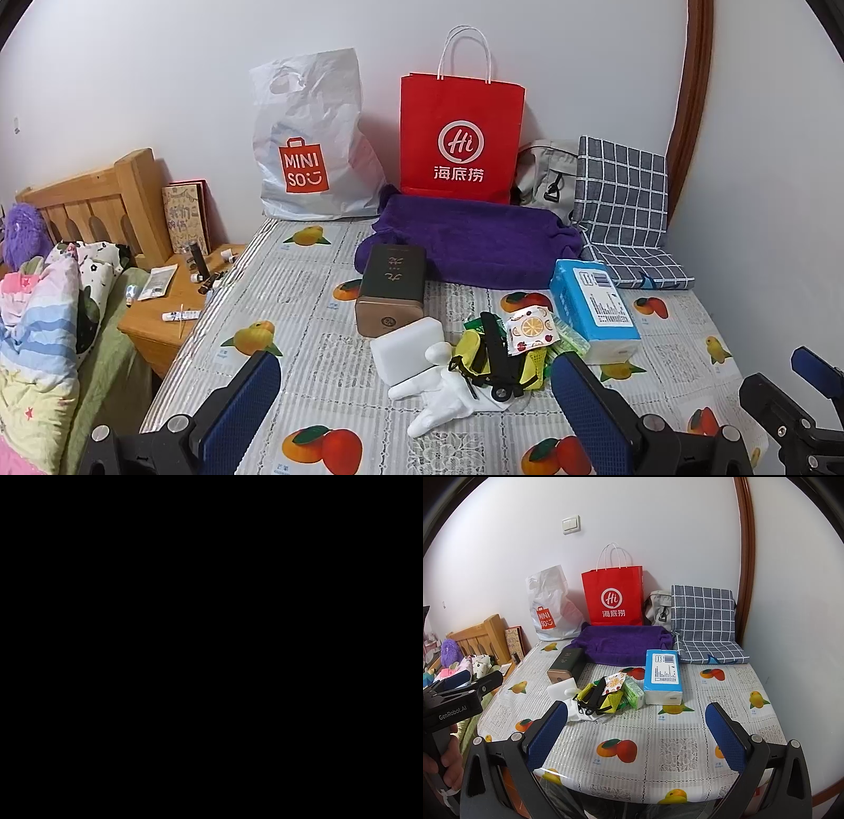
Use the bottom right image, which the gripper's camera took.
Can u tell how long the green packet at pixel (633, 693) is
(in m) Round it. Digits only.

0.07

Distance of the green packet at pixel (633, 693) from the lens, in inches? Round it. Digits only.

14

